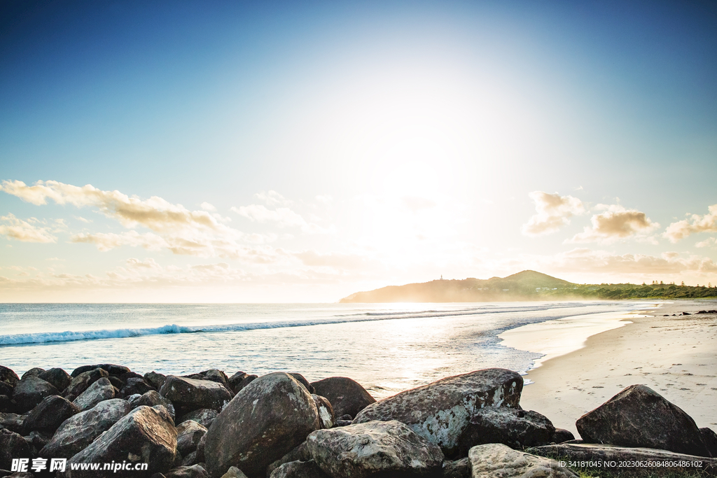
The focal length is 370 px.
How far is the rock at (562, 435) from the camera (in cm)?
503.5
